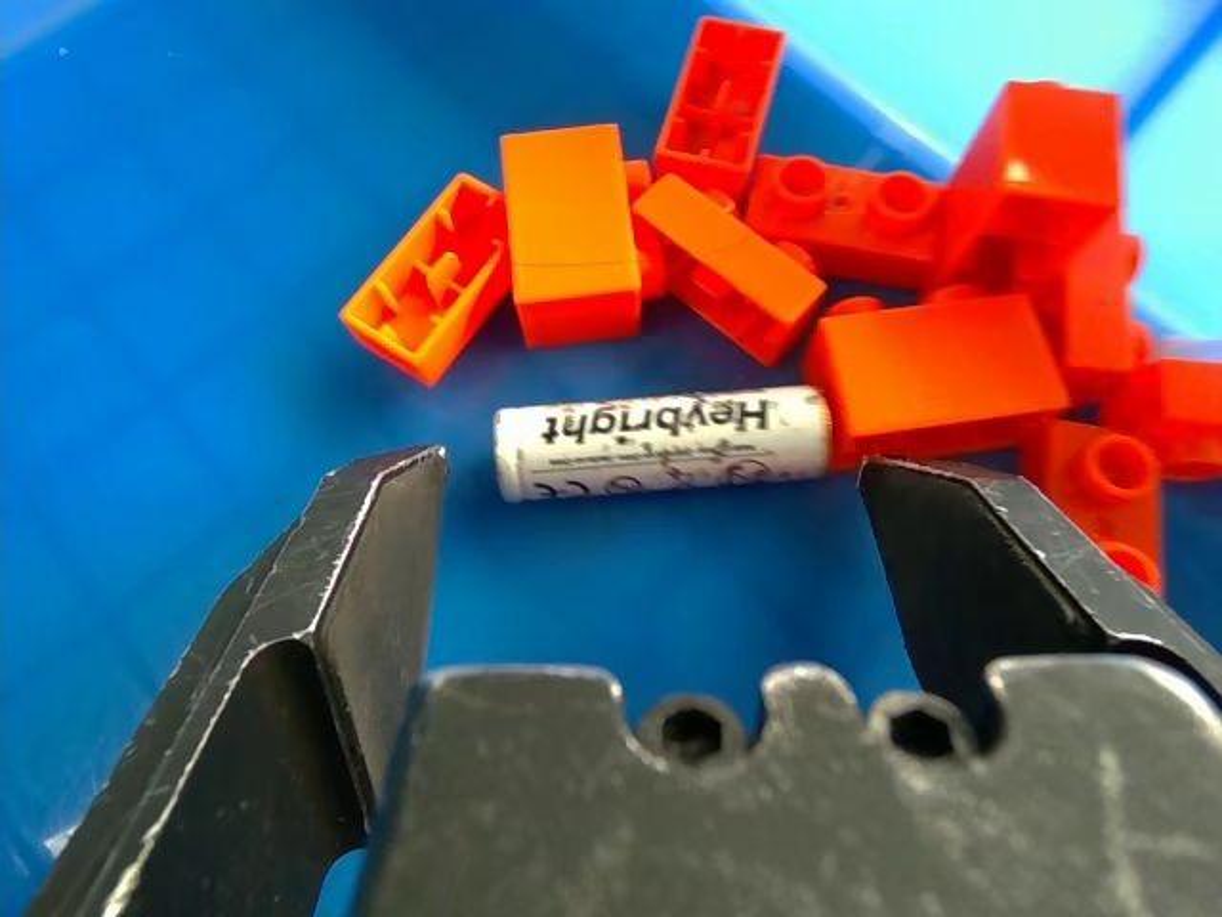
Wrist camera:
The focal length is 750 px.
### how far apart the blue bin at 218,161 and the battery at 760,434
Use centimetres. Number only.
11.7

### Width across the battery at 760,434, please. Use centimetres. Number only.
1.4

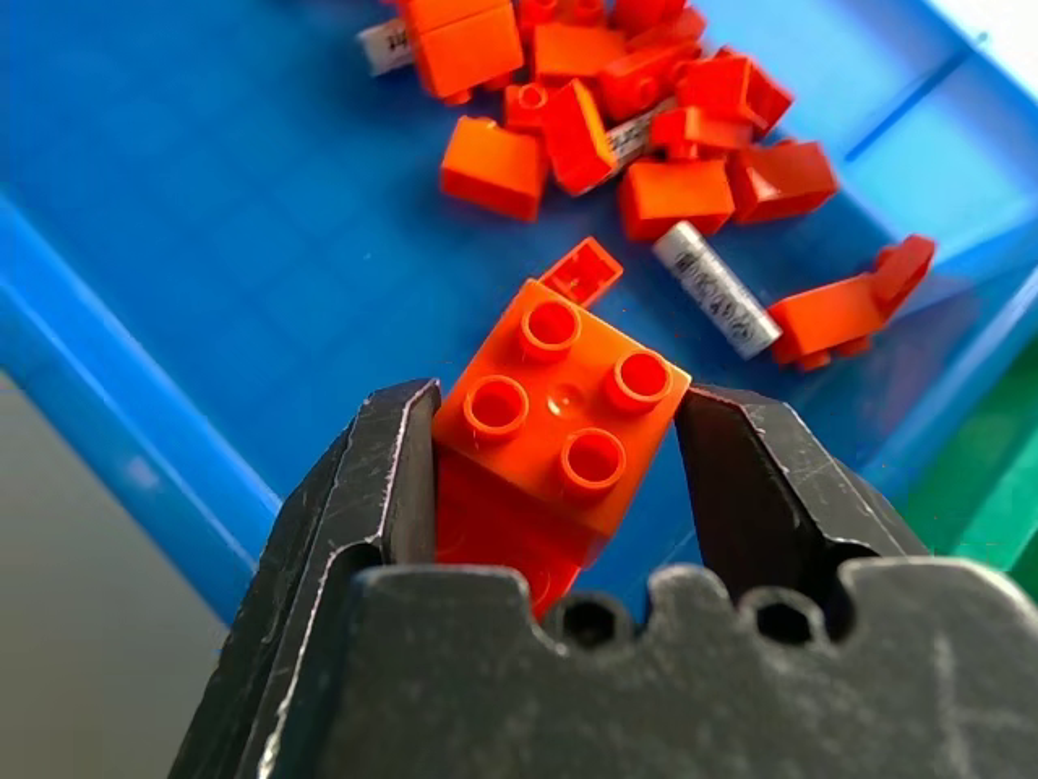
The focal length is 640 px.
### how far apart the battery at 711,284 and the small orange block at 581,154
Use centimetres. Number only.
5.4

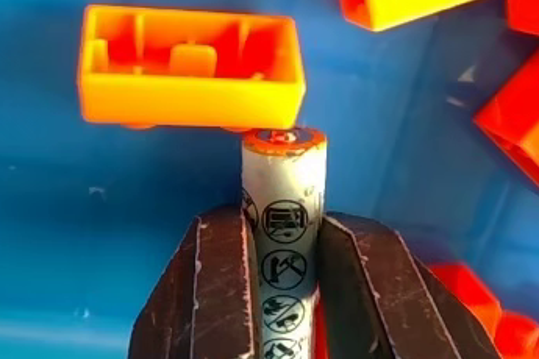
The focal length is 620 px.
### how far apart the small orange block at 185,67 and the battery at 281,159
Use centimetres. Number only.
2.3

